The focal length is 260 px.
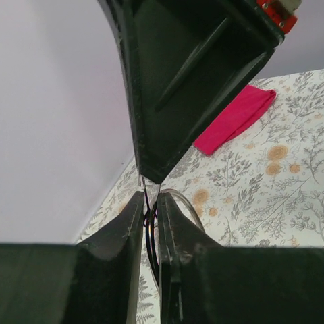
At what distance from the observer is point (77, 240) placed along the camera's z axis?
76.4 centimetres

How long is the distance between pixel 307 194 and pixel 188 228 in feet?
1.381

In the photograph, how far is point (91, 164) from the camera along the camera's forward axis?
0.802 metres

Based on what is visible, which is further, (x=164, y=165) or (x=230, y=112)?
(x=230, y=112)

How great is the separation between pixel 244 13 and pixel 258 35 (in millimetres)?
10

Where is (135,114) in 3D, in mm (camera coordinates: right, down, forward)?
(-12, -21, 114)

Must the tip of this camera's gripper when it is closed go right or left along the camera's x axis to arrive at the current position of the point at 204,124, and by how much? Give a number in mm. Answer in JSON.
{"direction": "right", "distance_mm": 26}

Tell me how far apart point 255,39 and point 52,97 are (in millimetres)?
702

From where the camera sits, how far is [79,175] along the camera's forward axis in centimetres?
78.0

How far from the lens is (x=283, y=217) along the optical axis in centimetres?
44.0

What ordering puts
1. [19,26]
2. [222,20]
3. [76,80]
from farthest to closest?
[76,80] → [19,26] → [222,20]

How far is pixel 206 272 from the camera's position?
31 mm

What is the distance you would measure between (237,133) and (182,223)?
567 mm

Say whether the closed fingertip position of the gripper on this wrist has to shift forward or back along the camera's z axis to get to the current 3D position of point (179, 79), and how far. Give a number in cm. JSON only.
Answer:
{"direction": "back", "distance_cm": 3.6}

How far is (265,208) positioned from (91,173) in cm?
52.6

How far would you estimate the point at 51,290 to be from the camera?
29 mm

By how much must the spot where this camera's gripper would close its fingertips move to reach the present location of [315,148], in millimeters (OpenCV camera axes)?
(290, -46, 337)

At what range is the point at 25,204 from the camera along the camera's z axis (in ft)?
2.254

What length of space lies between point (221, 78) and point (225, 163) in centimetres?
49.5

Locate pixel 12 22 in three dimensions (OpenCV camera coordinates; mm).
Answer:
(-367, -342, 634)

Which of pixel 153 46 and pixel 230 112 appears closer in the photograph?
pixel 153 46

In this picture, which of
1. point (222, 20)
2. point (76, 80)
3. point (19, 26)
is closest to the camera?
point (222, 20)

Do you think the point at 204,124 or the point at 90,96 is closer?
the point at 204,124

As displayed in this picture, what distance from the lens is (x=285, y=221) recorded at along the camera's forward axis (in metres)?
0.433

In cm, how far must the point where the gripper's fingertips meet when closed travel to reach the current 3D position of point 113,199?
65.2

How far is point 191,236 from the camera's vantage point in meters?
0.084

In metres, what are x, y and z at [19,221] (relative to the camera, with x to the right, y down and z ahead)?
(-0.377, 0.157, 0.681)
